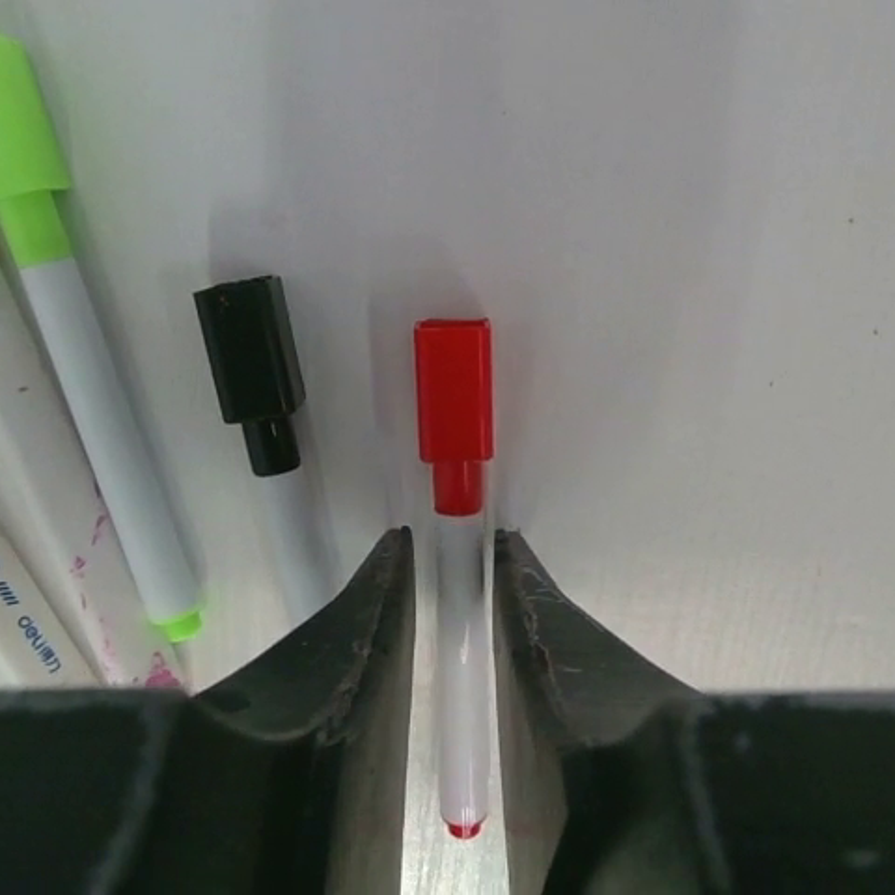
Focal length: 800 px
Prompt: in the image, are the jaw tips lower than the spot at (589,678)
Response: no

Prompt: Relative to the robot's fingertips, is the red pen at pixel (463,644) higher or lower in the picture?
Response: lower

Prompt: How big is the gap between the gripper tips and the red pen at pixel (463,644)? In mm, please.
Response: 22 mm

